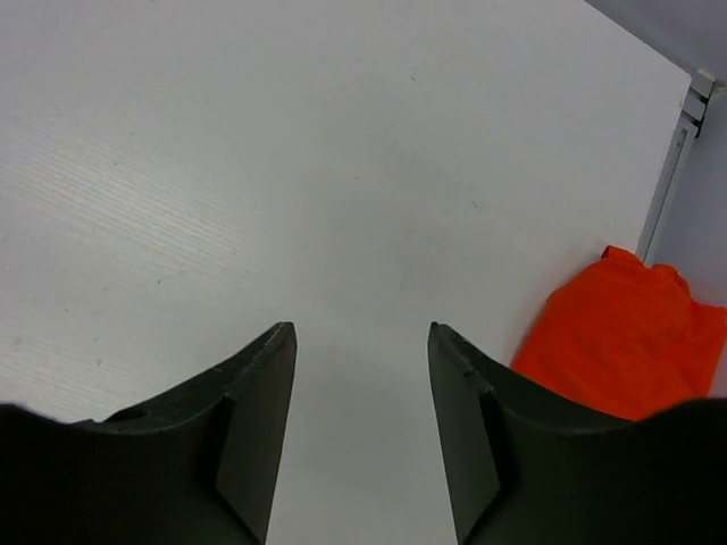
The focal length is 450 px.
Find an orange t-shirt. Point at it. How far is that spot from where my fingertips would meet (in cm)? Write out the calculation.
Where the fingertips would meet: at (359, 333), depth: about 14.9 cm
Orange t-shirt: at (621, 343), depth: about 37.4 cm
Ahead = object depth - fingertip depth = 37.4 - 14.9 = 22.5 cm
Right of the fingertips: about 22.1 cm
Down from the fingertips: about 4.1 cm
Distance = sqrt(ahead^2 + right^2 + down^2) = sqrt(22.5^2 + 22.1^2 + 4.1^2) = 31.8 cm
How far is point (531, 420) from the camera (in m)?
0.068
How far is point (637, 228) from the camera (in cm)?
44.5
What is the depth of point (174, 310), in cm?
32.8
